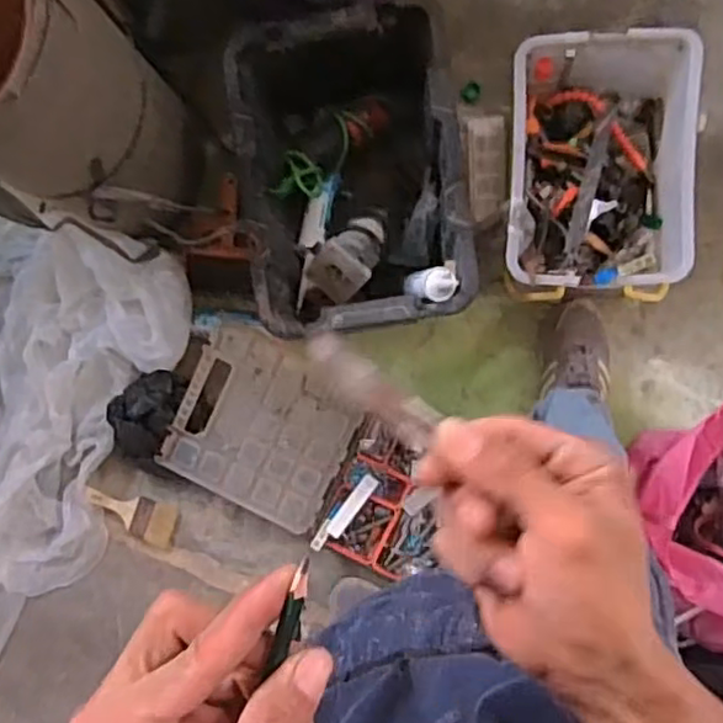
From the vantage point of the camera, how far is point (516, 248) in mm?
1114

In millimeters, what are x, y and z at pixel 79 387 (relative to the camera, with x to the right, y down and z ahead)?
(-502, 52, 1339)

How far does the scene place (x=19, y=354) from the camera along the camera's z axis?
1.366 metres

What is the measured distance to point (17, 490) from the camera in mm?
1341

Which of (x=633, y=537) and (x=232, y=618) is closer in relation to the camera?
(x=232, y=618)

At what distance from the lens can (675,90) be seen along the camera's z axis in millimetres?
1136

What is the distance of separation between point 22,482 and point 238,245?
1.899 ft

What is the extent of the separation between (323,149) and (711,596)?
888 mm

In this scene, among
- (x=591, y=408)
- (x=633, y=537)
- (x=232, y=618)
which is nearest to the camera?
(x=232, y=618)

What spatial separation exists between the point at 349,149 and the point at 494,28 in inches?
12.94

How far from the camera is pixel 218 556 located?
1.343 meters

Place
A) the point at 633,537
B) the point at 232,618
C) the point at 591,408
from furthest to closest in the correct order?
1. the point at 591,408
2. the point at 633,537
3. the point at 232,618

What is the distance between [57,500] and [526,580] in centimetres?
123.6

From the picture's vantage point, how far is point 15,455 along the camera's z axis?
4.420 feet

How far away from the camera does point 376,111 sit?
1.231 metres

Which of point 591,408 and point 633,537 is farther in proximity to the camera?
point 591,408

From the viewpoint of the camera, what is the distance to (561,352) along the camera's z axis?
124.9 centimetres

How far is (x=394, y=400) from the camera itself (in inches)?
12.42

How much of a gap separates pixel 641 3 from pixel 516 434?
3.934ft

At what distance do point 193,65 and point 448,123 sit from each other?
1.433 ft

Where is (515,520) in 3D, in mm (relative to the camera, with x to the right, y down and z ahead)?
(60, 65, 305)

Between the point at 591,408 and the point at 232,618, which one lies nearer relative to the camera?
the point at 232,618

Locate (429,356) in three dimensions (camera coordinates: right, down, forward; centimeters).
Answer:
(11.1, -0.1, 132.8)
